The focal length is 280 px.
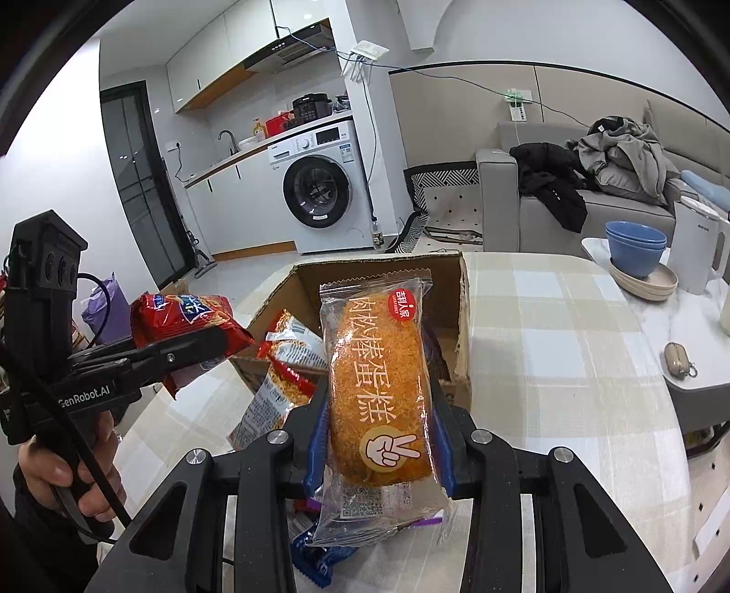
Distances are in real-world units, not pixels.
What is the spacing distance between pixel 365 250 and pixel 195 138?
2.488 m

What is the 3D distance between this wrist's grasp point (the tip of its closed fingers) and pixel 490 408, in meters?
0.186

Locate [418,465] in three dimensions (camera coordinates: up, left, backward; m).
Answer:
(-0.054, -0.014, -0.090)

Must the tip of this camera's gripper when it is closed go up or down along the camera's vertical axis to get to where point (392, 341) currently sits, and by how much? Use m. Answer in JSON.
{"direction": "up", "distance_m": 0.026}

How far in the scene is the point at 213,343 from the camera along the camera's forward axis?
0.143m

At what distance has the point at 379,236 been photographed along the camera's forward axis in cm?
204.1

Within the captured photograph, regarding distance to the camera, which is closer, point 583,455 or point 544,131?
point 583,455

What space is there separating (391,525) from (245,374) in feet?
0.650

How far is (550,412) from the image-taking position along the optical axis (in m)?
0.237

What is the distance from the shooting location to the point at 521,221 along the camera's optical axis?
1.287 m

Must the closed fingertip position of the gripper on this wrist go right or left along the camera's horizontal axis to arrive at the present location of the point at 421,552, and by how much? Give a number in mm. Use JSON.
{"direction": "right", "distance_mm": 34}

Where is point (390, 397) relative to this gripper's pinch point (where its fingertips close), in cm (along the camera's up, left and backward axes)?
(0.6, -0.4, 2.9)

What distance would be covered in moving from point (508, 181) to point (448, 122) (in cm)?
111.1

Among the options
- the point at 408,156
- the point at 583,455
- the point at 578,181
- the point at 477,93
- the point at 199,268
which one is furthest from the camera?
the point at 199,268

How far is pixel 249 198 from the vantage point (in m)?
2.187

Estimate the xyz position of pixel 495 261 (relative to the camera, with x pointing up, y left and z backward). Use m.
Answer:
(0.106, -0.229, -0.506)

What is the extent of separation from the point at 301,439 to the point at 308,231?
7.640ft

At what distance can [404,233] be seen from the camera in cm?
211.3

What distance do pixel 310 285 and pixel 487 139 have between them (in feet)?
7.363

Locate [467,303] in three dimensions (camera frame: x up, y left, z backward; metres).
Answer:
(0.011, -0.080, -0.242)

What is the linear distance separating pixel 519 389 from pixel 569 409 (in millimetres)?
63

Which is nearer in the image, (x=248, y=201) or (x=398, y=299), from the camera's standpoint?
(x=398, y=299)

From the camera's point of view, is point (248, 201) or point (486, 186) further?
point (248, 201)

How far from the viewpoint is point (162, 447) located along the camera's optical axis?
0.279 m

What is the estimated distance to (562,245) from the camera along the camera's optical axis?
1.266m

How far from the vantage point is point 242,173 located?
2039 millimetres

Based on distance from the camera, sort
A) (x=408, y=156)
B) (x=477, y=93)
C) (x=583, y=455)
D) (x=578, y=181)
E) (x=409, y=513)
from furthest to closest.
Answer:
1. (x=408, y=156)
2. (x=477, y=93)
3. (x=578, y=181)
4. (x=583, y=455)
5. (x=409, y=513)
